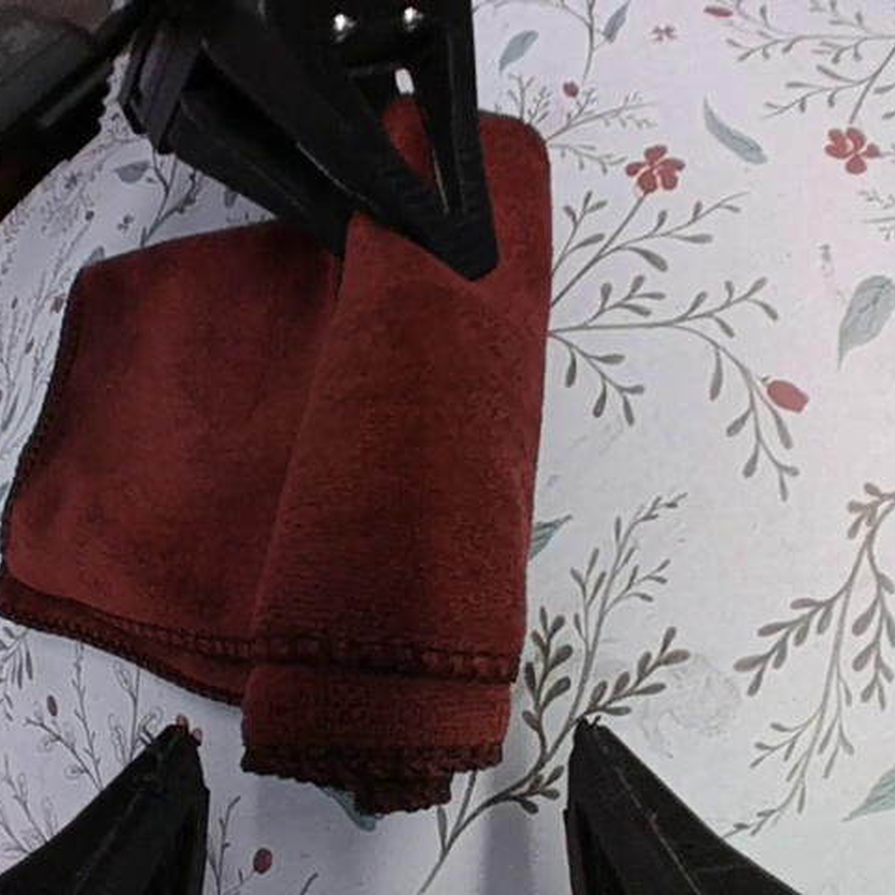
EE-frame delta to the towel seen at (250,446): left by 4 centimeters, up by 1 centimeter and forward by 9 centimeters
